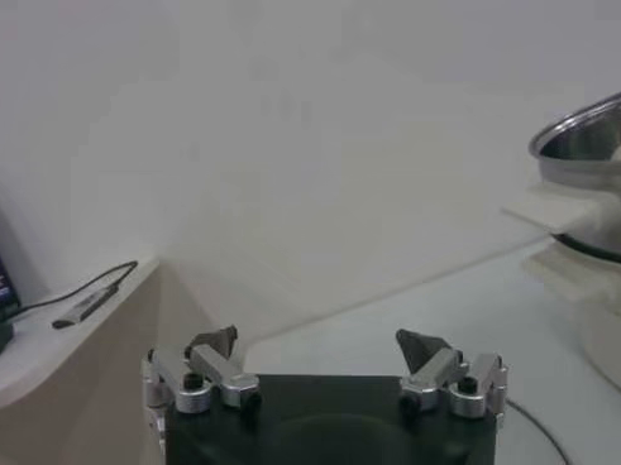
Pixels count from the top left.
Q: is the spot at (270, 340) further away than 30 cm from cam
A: Yep
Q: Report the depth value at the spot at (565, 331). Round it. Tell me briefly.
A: Close to 46 cm.
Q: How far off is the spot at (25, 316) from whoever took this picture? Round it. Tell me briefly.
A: 59 cm or so.
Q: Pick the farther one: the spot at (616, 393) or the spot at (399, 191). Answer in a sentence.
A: The spot at (399, 191) is further away.
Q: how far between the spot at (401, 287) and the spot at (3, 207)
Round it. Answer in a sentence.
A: I get 65 cm.
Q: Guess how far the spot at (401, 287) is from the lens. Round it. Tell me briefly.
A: Estimated at 69 cm.
